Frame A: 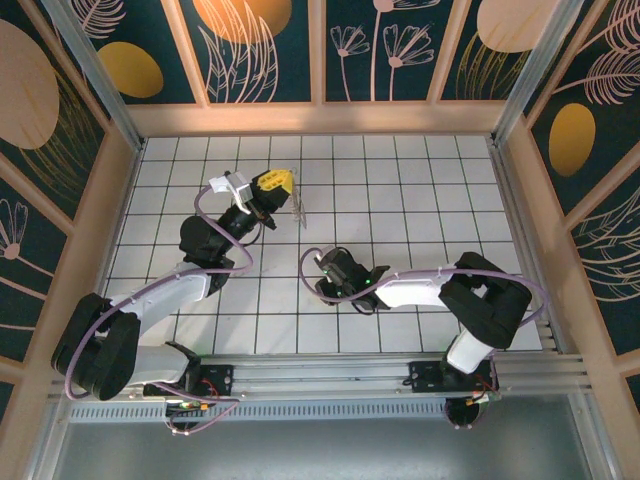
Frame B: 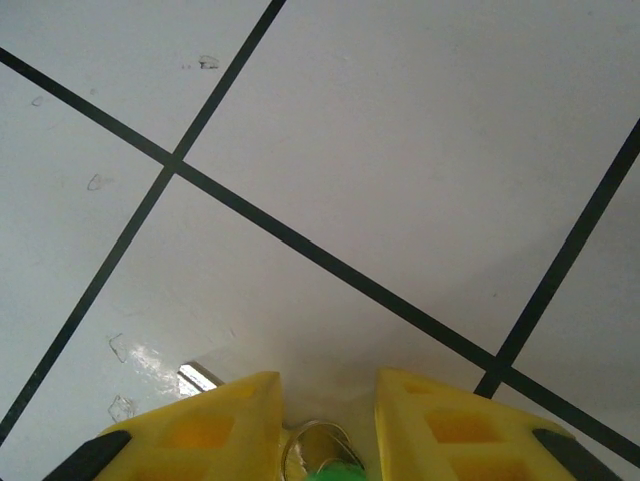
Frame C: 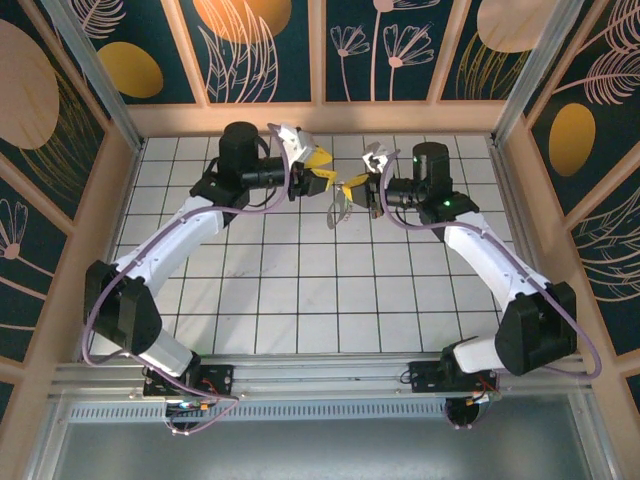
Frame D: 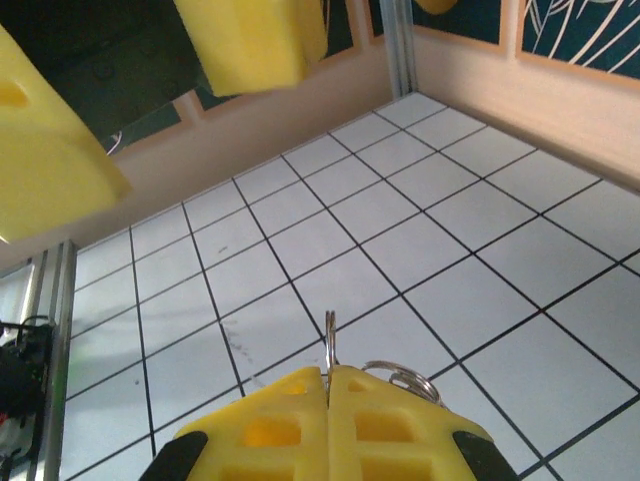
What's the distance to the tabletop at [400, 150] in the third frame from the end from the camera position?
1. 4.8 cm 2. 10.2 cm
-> 2
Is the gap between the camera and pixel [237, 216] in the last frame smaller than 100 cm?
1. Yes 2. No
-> 1
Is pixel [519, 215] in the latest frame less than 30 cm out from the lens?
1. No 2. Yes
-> 1
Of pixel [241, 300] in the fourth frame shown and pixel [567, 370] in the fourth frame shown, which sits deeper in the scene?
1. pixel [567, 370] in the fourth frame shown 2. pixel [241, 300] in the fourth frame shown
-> 2
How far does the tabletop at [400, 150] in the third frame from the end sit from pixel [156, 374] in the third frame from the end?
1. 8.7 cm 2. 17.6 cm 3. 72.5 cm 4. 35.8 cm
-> 1
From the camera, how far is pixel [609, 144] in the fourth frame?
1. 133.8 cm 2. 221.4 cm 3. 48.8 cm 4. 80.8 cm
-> 3
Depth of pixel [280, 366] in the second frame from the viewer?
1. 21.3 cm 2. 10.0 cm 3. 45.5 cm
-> 2
